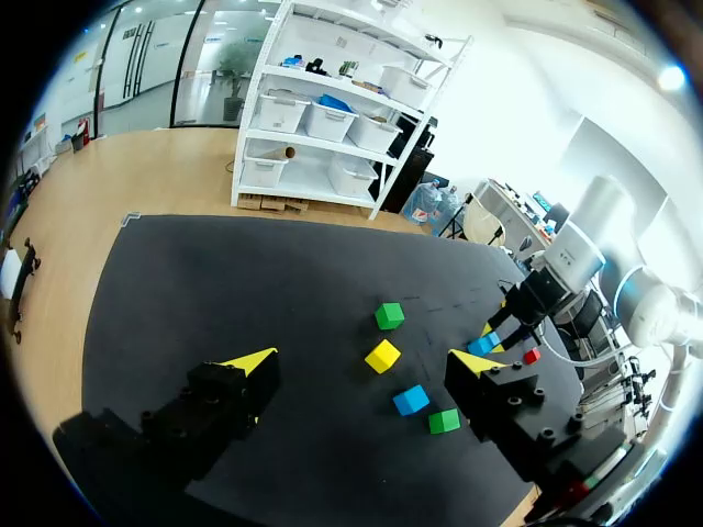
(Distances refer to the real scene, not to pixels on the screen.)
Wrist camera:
| point-to-point distance the point at (416, 135)–the point at (353, 174) | 543 mm |
| the point at (416, 135) camera range | 1415 mm |
| the point at (267, 178) camera range | 1350 mm |
| the point at (353, 174) distance from lens | 1543 mm |
| further back: the point at (368, 249) or the point at (176, 244) | The point at (368, 249) |
